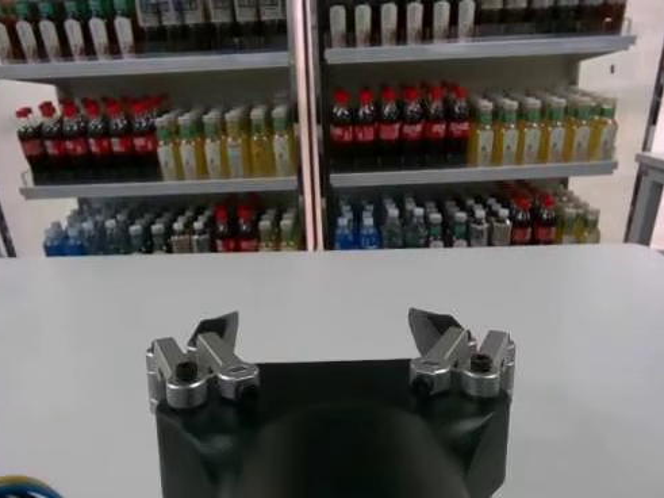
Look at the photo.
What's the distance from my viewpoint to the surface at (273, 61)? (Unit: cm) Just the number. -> 130.7
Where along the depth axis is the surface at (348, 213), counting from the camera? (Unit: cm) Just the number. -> 151.1
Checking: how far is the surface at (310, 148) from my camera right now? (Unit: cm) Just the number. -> 126.2
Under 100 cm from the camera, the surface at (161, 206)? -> No
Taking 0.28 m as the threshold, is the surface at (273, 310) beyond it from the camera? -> Yes
